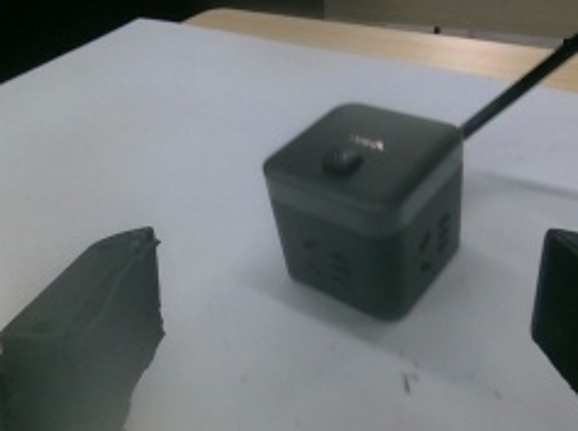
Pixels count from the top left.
Determine the physical width of the black cube power strip seen at <362, 178>. Measure in m. Just the number. 0.073
